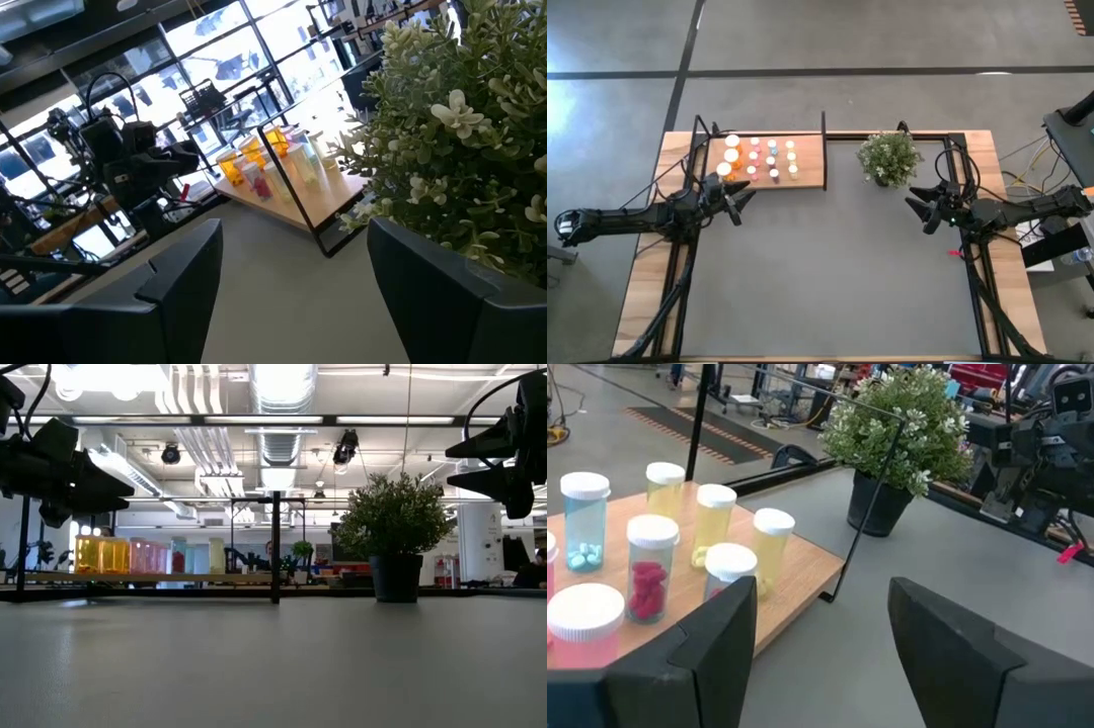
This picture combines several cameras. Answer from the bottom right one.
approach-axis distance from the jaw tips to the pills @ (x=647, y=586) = 0.095m
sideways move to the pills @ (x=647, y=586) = left 0.092m
